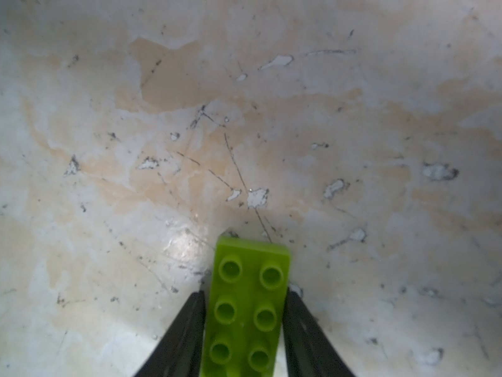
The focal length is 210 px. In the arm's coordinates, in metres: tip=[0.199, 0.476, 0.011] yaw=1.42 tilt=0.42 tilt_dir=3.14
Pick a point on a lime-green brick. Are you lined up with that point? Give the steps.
Lime-green brick: pixel (249, 286)
Going straight down, the gripper lands at: (237, 304)
Error right in the image ≈ 0.005 m
Error up in the image ≈ 0.014 m
Image right, in the arm's axes = (cos(yaw), sin(yaw)) = (cos(1.42), sin(1.42)) = (0.150, 0.989)
Image up, in the arm's axes = (-sin(yaw), cos(yaw)) = (-0.989, 0.150)
Move = error right × image right + error up × image up = 0.005 × (0.150, 0.989) + 0.014 × (-0.989, 0.150) = (-0.013, 0.007) m
Goal = tip + move = (0.199, 0.476) + (-0.013, 0.007) = (0.186, 0.483) m
Length of the move = √((-0.013)² + 0.007²) = 0.015 m
Lined up (within 0.02 m)? 0.015 < 0.02, so yes
